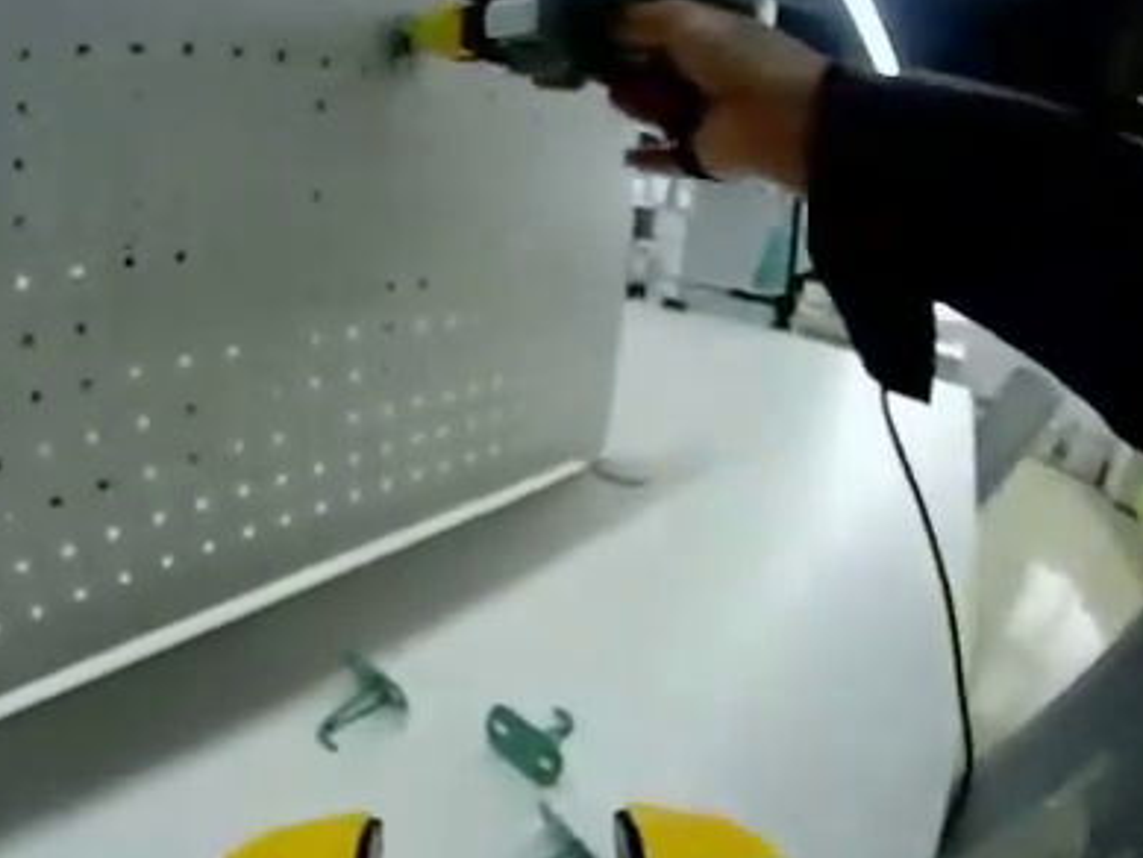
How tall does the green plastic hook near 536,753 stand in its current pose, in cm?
2.2 centimetres.

